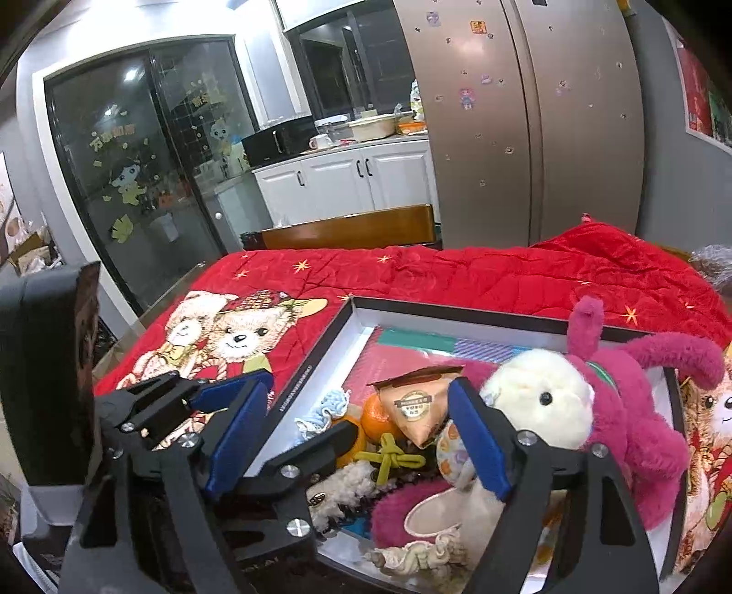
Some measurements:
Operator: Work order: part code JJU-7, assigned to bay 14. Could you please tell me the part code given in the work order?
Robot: The part code in the work order is JJU-7.
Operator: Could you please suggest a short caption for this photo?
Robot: Robot gripper over a box of toys
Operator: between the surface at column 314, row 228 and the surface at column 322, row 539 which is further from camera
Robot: The surface at column 314, row 228.
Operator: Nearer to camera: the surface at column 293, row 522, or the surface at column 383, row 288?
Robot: The surface at column 293, row 522.
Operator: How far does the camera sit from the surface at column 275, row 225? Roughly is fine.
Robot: 2061 mm.
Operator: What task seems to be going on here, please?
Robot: Picking up a soft toy
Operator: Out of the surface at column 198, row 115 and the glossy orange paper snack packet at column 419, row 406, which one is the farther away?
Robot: The surface at column 198, row 115.
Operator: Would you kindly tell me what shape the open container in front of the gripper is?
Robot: The open container is rectangular.
